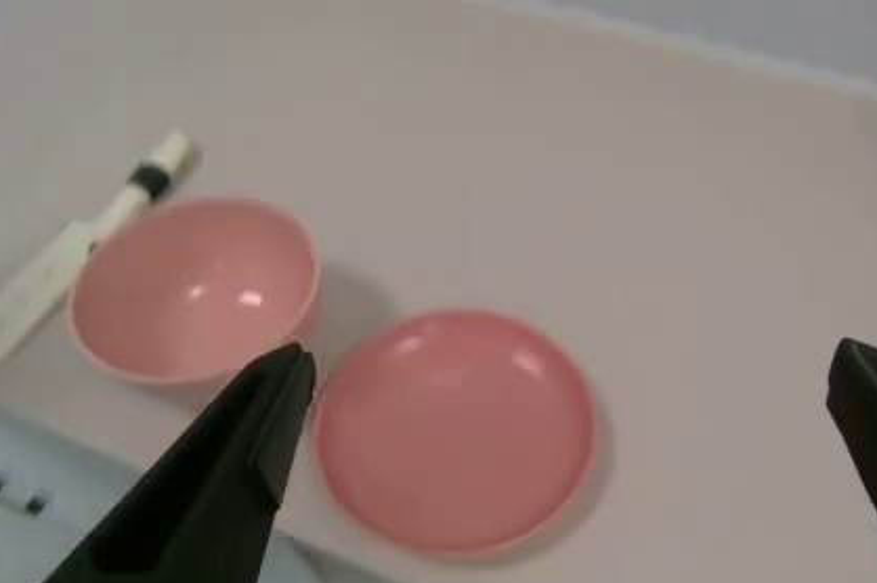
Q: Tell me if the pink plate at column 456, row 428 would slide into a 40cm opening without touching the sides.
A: Yes
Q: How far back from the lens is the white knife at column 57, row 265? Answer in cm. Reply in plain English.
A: 50.2cm.
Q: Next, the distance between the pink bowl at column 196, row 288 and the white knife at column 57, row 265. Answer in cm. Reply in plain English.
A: Estimated: 12.3cm.
